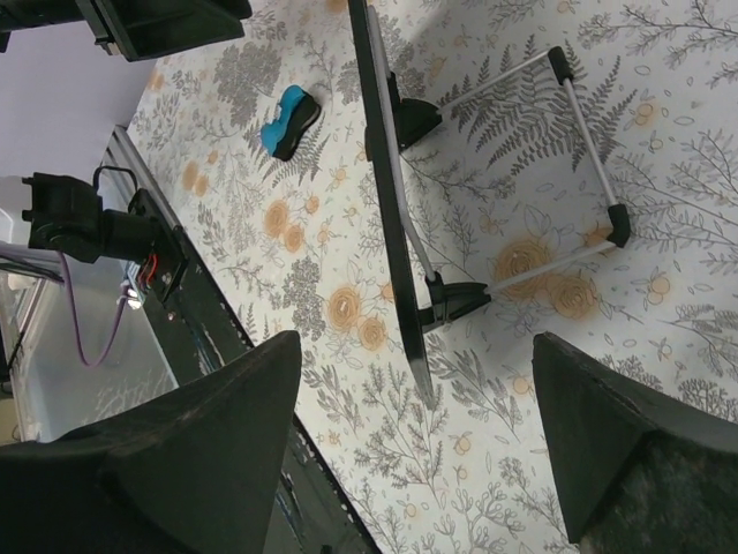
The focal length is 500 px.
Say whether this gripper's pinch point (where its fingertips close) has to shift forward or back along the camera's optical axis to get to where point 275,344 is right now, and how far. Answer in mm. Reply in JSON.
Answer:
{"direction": "back", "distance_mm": 18}

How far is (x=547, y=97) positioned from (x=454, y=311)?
0.162 meters

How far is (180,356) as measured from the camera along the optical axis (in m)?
0.617

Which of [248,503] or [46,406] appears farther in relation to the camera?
[46,406]

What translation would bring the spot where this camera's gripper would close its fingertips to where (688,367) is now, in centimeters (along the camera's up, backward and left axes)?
(-3.0, -10.5, -16.0)

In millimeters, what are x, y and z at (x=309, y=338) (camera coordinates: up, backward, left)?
(-57, -468, 53)

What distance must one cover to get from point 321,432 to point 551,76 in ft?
1.105

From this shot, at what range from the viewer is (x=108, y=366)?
2.486 feet

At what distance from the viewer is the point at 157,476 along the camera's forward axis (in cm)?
7.2

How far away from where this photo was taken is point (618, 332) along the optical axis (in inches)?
11.11

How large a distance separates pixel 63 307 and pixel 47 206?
1.302 feet

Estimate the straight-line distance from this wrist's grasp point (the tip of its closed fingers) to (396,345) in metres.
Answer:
0.251

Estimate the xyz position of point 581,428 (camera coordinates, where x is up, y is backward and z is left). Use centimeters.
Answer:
(-3.2, -10.0, -4.4)

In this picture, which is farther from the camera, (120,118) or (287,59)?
(120,118)

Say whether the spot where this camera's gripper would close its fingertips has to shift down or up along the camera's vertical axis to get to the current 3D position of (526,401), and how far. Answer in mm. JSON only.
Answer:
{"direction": "down", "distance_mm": 61}

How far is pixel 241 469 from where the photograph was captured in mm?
102

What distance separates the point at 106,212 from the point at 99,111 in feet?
0.970

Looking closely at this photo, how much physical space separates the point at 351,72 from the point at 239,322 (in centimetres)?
28.2

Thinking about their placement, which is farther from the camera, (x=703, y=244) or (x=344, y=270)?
(x=344, y=270)

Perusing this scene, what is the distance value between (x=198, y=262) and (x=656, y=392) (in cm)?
59.5

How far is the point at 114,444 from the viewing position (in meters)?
0.069

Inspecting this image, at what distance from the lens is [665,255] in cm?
27.1

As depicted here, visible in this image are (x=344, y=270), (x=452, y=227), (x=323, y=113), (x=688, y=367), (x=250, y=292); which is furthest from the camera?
(x=250, y=292)

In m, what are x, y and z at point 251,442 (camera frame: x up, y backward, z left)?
(-0.035, -0.108, 0.024)

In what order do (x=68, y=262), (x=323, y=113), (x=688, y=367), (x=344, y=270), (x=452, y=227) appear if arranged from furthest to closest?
(x=68, y=262)
(x=323, y=113)
(x=344, y=270)
(x=452, y=227)
(x=688, y=367)

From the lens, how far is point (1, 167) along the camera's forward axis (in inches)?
33.12

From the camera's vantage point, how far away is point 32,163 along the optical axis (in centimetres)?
86.1
